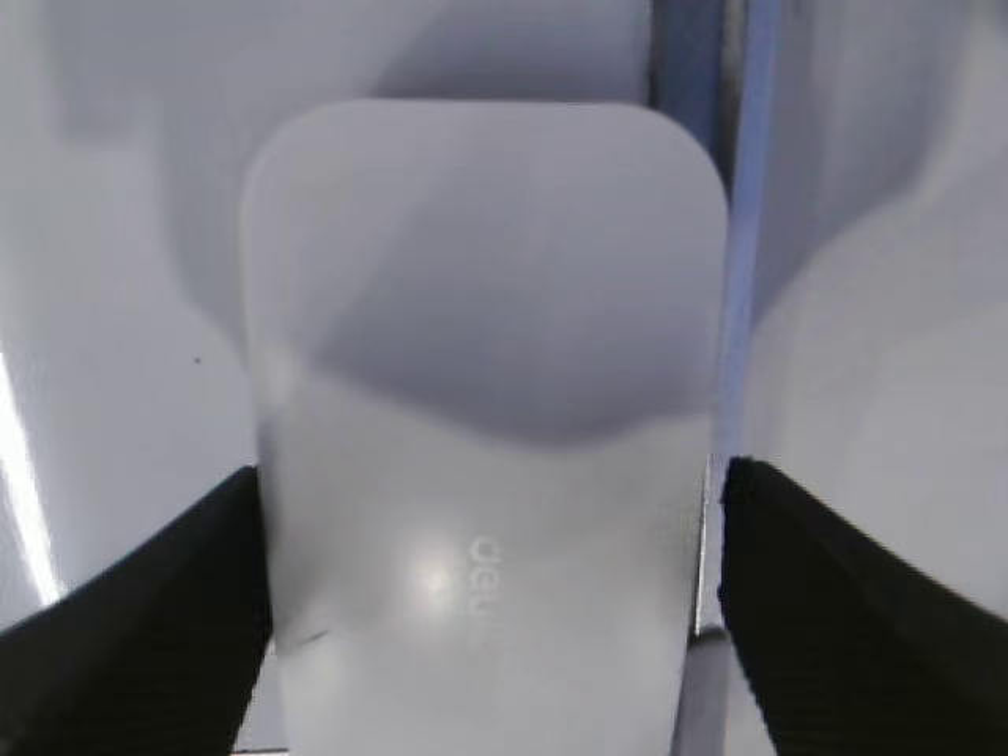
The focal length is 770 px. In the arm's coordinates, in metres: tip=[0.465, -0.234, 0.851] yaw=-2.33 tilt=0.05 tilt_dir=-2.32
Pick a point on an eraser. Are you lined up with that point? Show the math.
Eraser: at (481, 426)
Where the gripper would land: (500, 511)
Offset right in the image ≈ -0.004 m
Offset up in the image ≈ 0.023 m
Image right, in the arm's axes = (cos(yaw), sin(yaw)) = (cos(-2.33), sin(-2.33)) = (-0.688, -0.725)
Image up, in the arm's axes = (-sin(yaw), cos(yaw)) = (0.725, -0.688)
Move = offset right · image right + offset up · image up = -0.004 · (-0.688, -0.725) + 0.023 · (0.725, -0.688) = (0.019, -0.013) m
Goal = tip + move = (0.465, -0.234) + (0.019, -0.013) = (0.484, -0.247) m
Length of the move = √(0.019² + (-0.013)²) = 0.023 m
Lined up (within 0.02 m)? 0.023 ≥ 0.02, so no
